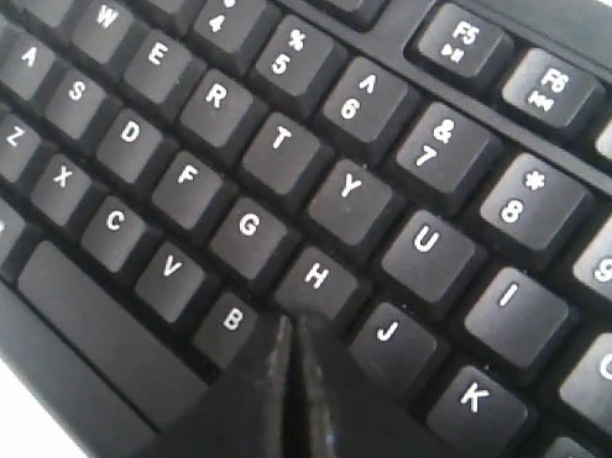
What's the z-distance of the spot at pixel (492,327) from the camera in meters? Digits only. 0.115
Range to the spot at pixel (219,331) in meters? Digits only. 0.132
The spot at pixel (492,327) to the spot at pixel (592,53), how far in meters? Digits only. 0.055
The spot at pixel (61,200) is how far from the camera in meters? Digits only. 0.149
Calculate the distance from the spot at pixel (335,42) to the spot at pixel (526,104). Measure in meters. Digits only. 0.041
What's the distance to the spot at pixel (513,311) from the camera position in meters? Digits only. 0.114
